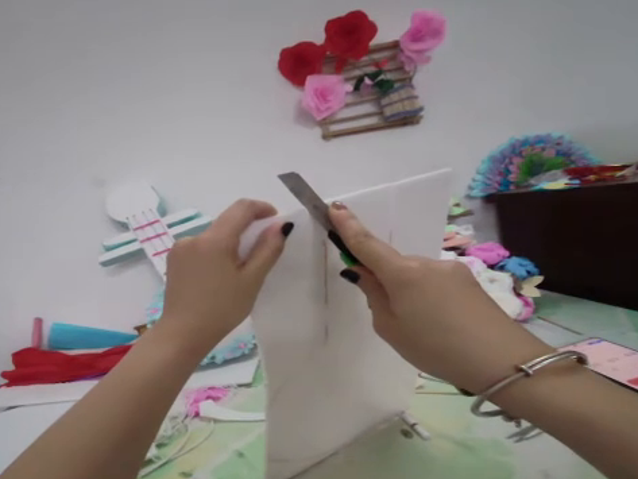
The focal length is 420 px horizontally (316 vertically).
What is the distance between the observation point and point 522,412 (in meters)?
0.20

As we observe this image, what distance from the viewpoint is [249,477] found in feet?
1.44

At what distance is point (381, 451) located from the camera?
1.544ft

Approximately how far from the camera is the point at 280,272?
0.31 m

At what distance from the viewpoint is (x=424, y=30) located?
1.01 m

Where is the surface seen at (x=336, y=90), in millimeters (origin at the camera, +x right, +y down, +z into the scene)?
(20, -394, 982)

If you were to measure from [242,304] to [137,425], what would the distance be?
0.11m

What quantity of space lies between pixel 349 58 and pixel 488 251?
60.5cm

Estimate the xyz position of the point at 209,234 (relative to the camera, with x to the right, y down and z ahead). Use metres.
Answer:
(-0.065, -0.003, 0.245)

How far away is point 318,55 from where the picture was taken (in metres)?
0.99

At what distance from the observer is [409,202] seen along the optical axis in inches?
14.82

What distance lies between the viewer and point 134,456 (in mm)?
182

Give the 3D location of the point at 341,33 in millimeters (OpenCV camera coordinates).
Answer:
(27, -527, 972)

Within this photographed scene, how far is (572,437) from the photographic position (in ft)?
0.62
